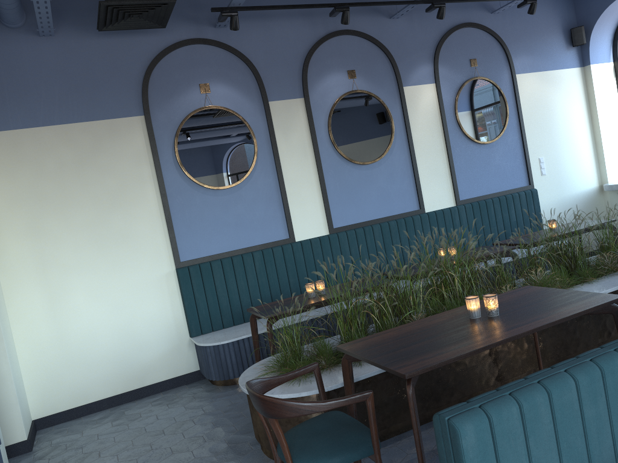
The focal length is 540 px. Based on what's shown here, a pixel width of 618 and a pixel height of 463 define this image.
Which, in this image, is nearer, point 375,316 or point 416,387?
point 416,387

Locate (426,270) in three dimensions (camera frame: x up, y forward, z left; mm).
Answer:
(-322, 4433, -977)

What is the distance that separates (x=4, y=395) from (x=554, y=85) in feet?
24.1

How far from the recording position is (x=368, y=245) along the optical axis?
6.08 m

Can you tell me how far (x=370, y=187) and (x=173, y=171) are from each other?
2.23 m

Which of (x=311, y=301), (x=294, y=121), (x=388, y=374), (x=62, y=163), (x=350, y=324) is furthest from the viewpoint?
(x=294, y=121)

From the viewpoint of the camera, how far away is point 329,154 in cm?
599

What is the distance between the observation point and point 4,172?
4736 mm

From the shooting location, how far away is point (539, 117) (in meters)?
7.23

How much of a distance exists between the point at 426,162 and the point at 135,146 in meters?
3.37

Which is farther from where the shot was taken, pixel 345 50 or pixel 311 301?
pixel 345 50

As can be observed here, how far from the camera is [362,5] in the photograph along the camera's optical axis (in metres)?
5.59

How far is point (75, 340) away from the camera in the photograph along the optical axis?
4.94 m

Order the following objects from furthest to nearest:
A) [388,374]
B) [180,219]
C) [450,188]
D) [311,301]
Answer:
[450,188] → [180,219] → [311,301] → [388,374]

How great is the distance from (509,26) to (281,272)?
4508 millimetres

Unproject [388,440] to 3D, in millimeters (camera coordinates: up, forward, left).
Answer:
(-1320, 3378, -505)

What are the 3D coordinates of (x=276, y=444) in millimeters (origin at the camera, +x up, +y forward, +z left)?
(-1316, 3310, 200)

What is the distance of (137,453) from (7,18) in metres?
3.75

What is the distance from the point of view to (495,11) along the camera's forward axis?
686cm

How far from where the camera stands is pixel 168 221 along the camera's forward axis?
17.3 ft

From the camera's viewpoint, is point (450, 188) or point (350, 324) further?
point (450, 188)

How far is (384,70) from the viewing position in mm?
6287

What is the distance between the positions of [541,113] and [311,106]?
3.40 meters
